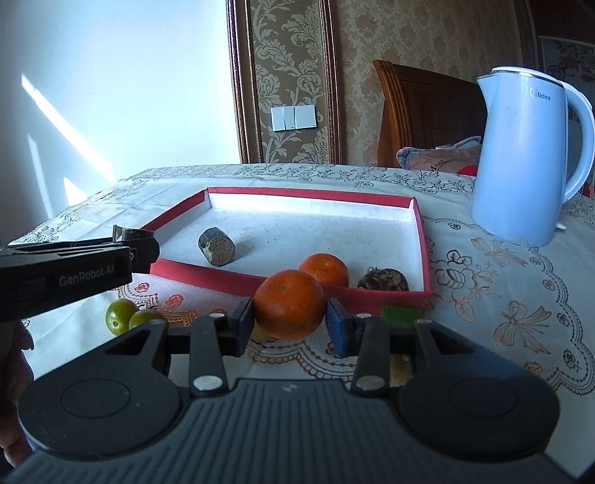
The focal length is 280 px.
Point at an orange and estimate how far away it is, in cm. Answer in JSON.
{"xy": [290, 301], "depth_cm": 13.2}
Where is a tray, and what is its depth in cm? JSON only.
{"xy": [275, 227], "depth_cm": 36.0}
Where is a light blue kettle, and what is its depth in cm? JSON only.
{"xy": [521, 190], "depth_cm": 26.0}
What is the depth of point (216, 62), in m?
0.82
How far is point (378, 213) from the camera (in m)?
0.35
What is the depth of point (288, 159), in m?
1.04
